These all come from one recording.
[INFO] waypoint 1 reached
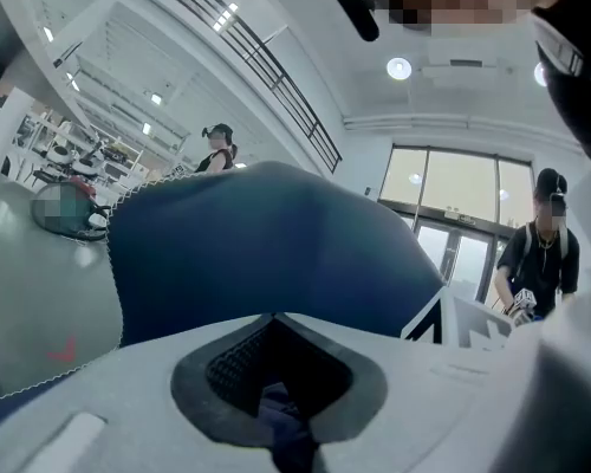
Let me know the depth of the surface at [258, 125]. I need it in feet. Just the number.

8.8

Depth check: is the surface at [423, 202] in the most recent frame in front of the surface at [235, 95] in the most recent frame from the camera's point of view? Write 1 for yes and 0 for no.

0

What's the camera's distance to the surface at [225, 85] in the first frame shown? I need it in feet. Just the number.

6.2

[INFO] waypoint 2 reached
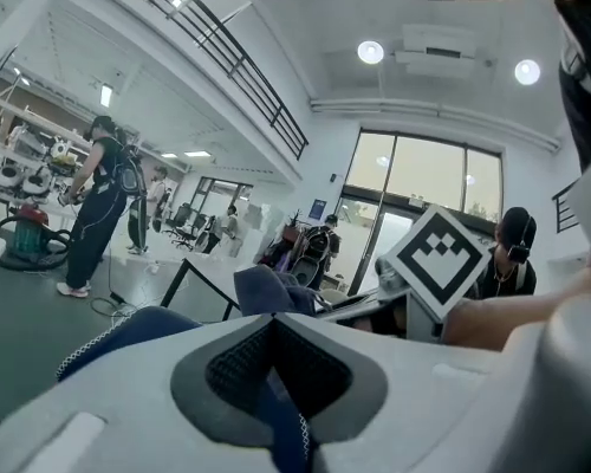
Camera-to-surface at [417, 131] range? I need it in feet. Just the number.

11.9

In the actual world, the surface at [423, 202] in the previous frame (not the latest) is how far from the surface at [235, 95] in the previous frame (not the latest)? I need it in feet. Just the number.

13.8

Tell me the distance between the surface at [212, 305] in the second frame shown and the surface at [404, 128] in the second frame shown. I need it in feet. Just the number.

17.8

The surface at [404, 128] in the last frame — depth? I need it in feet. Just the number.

12.2

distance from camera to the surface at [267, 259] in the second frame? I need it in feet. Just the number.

12.6

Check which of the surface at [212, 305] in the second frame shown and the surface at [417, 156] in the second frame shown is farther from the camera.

surface at [417, 156] in the second frame shown

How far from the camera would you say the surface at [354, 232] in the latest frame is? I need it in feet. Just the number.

13.0

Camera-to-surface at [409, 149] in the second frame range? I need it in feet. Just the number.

12.4

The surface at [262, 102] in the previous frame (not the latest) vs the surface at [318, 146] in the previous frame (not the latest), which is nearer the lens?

surface at [262, 102] in the previous frame (not the latest)

